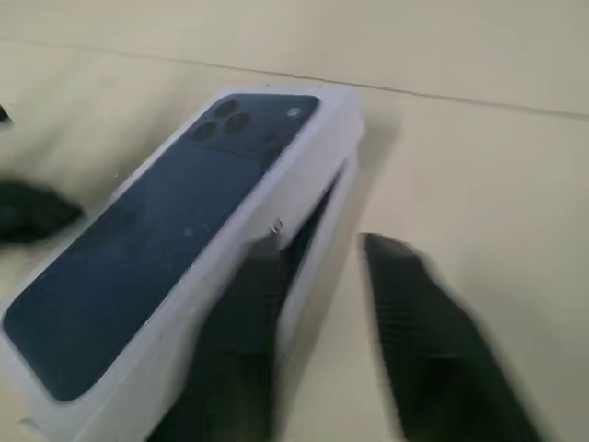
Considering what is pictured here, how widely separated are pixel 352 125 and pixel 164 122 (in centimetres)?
15.3

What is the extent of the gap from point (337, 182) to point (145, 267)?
78 mm

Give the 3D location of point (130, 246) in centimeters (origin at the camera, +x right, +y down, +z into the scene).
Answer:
(-5.6, 0.9, 12.6)

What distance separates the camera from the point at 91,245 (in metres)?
0.137

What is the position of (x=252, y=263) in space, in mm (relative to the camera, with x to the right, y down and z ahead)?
(-9, 10, 83)

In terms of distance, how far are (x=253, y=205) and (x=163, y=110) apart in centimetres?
17.9

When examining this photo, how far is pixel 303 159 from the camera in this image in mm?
130

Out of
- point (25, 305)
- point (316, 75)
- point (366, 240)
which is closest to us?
point (366, 240)

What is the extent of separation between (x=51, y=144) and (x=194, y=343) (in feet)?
0.911

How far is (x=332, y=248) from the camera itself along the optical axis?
154 mm

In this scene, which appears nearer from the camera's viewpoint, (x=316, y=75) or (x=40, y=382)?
(x=40, y=382)

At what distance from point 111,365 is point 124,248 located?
4.2 cm

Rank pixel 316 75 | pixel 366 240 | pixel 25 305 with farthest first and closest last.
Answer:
pixel 316 75 > pixel 25 305 > pixel 366 240

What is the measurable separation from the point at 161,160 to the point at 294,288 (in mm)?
84

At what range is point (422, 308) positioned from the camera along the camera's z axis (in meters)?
0.068

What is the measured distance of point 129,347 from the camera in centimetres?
10.1

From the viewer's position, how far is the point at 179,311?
102 mm

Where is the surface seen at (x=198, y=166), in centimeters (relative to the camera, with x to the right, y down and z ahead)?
(-3.6, -2.1, 14.3)

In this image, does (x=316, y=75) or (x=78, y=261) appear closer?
(x=78, y=261)

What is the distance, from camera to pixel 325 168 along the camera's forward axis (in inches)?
5.50

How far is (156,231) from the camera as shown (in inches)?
4.87

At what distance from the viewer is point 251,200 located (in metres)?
0.119
